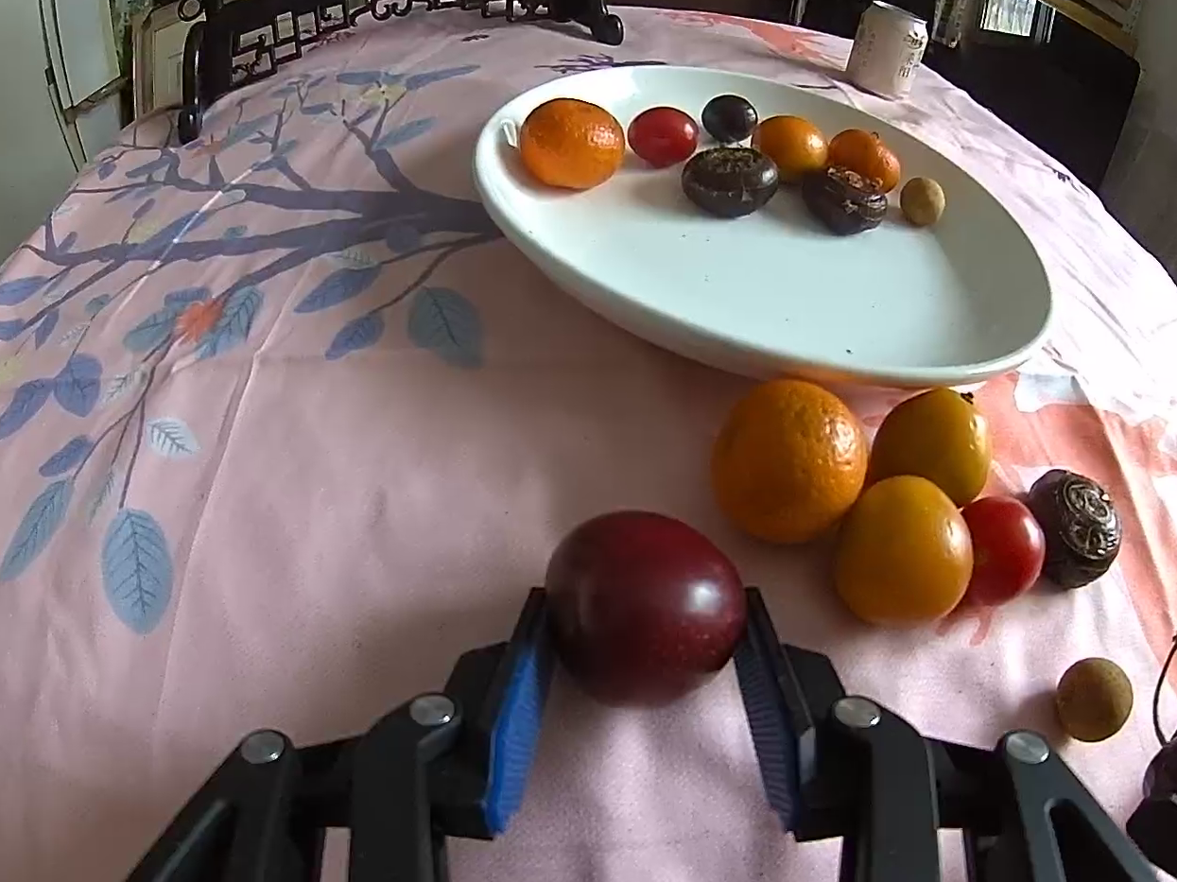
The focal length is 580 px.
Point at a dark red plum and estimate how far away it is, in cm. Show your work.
Pixel: (631, 571)
Edge pixels: (549, 615), (744, 594)
Size in the image = √((744 - 549)² + (615 - 594)²) = 196 px
Physical size ≈ 3.7 cm
Depth = focal length · physical size / size in the image = 580 · 3.7 / 196 = 10.9 cm
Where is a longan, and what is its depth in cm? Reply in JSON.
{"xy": [1095, 697], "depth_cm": 11.2}
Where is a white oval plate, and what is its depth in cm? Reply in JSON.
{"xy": [736, 346], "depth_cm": 14.6}
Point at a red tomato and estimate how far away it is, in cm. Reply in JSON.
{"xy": [1005, 548], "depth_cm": 13.1}
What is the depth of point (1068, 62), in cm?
87.6
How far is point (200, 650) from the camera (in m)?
0.111
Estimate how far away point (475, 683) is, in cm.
8.8
